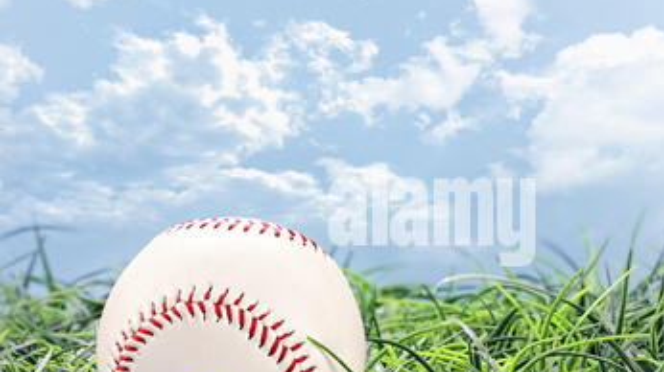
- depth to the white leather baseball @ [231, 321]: 360mm
